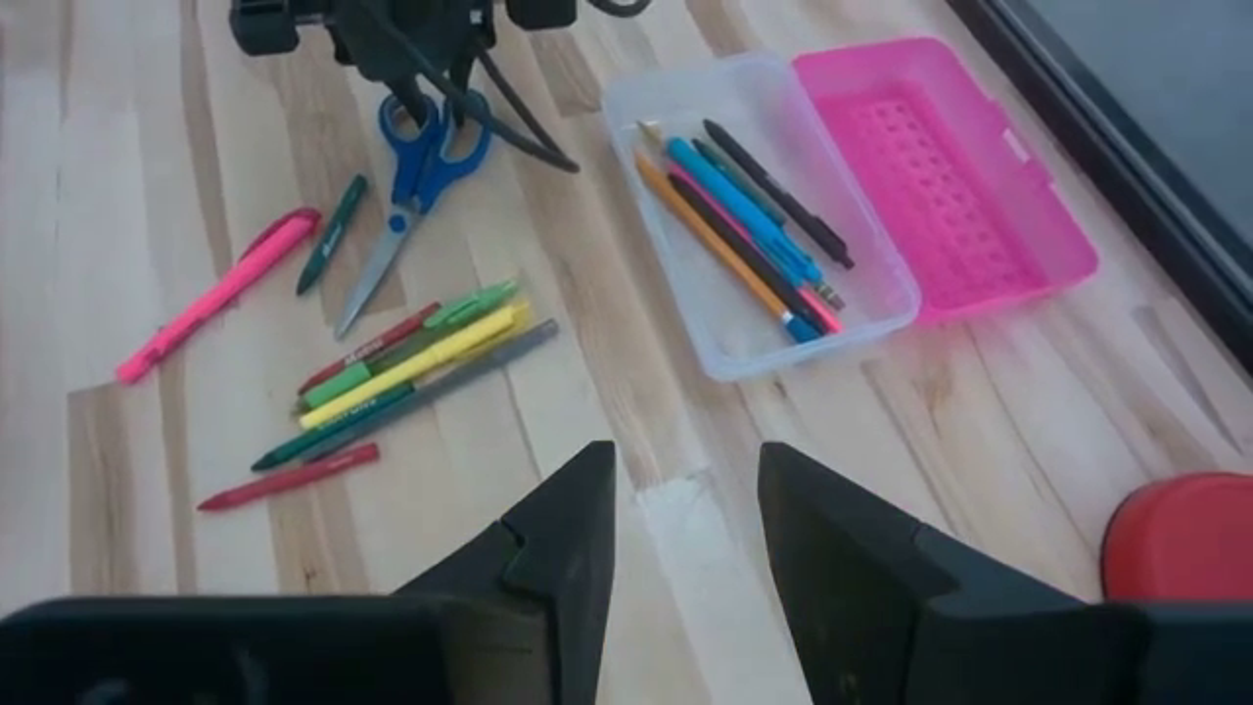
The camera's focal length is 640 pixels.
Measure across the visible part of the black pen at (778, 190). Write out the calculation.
Physical size ≈ 14.4 cm
Edges: (706, 119), (854, 265)
Apparent size = √((854 - 706)² + (265 - 119)²) = 208 px
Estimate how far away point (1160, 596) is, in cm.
32.0
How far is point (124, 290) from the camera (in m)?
0.357
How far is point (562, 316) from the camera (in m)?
0.377
